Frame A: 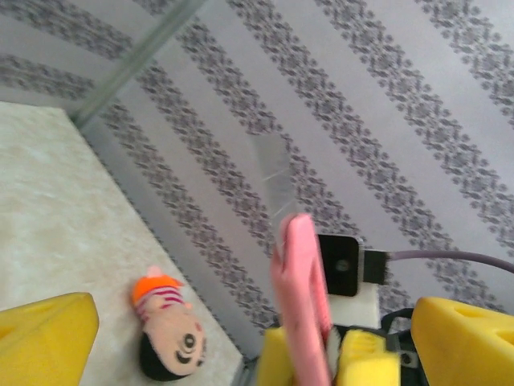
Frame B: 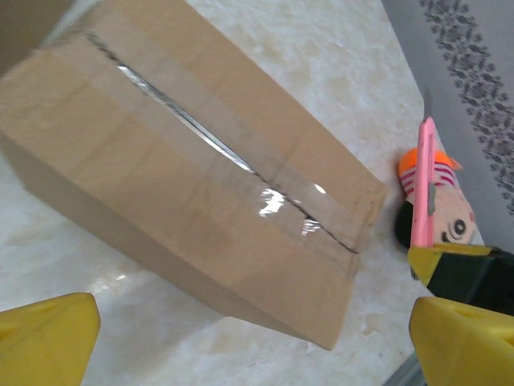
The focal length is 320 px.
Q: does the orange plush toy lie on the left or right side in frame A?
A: left
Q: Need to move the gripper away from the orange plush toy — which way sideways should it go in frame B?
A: left
